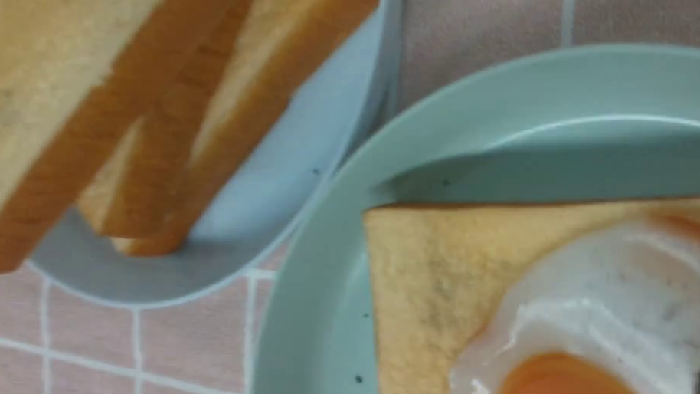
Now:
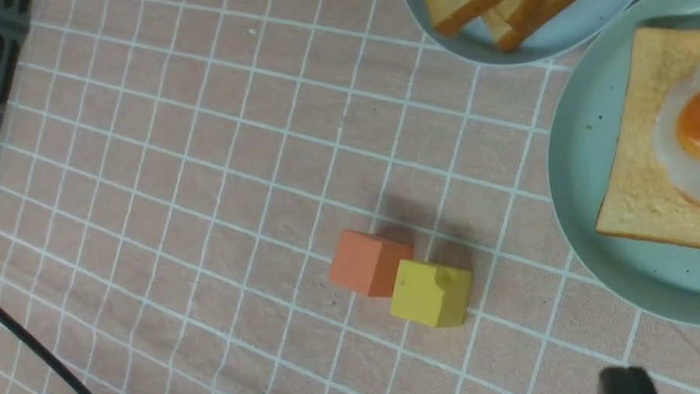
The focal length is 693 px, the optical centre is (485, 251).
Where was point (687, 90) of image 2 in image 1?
[494, 360]
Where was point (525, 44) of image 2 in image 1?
[198, 235]
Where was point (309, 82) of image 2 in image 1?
out of view
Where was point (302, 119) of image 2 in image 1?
out of view
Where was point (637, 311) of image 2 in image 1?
out of view
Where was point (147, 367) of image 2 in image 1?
out of view
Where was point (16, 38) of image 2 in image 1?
out of view
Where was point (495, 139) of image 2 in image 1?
out of view
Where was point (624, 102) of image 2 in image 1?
[378, 375]
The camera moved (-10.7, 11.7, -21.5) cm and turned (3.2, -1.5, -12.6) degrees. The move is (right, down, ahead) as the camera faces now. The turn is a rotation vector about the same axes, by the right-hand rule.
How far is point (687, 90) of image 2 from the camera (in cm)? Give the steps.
In image 1: (494, 360)
Lens distortion: small
With the camera's turn undone = (494, 360) rotated by (-3.2, 1.5, 12.6) degrees = (484, 401)
Shift in y = 401 - 90 = 311 px
Pixels from centre = 401 - 251 = 150 px
Depth = (focal length * move down - pixels from centre * move ahead) / shift = (693 * 11.7 - 150 * (-21.5)) / 311 = (8108.1 - (-3225)) / 311 = 11333.1 / 311 = 36.4 cm
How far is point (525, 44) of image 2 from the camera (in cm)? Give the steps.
In image 1: (198, 235)
Lens distortion: small
With the camera's turn undone = (198, 235) rotated by (-3.2, 1.5, 12.6) degrees = (226, 214)
Shift in x = 226 - 525 = -299 px
Pixels from centre = 226 - 485 = -259 px
Depth = (focal length * move right - pixels from centre * move ahead) / shift = (693 * (-10.7) - (-259) * (-21.5)) / (-299) = (-7415.1 - 5568.5) / (-299) = -12983.6 / (-299) = 43.4 cm
